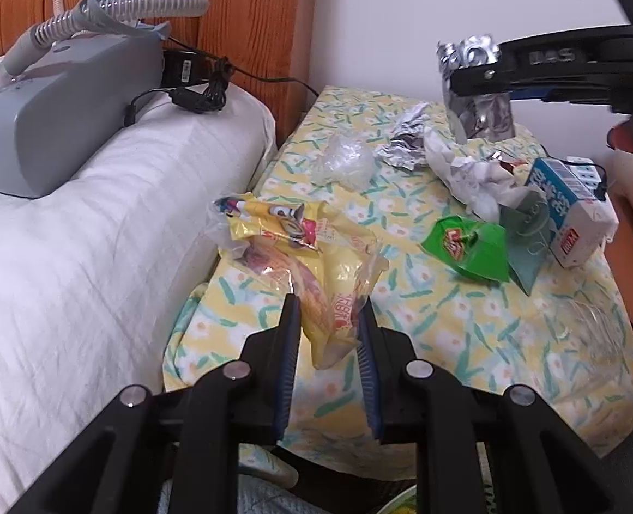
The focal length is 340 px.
**Question:** How far is the yellow plastic snack wrapper seen at (332, 304) from the green snack bag seen at (467, 244)?
**Answer:** Approximately 13.9 centimetres.

**Question:** Does the white pillow seen at (59, 255) fall at a range of less than 30 centimetres from the camera?
**Answer:** Yes.

**Question:** How far does the camera sit from the blue-and-white carton seen at (571, 212)?
**Answer:** Approximately 24.9 centimetres.

**Question:** What's farther from the viewpoint: the yellow cartoon wrapper seen at (272, 222) or the green snack bag seen at (467, 244)?
**Answer:** The green snack bag.

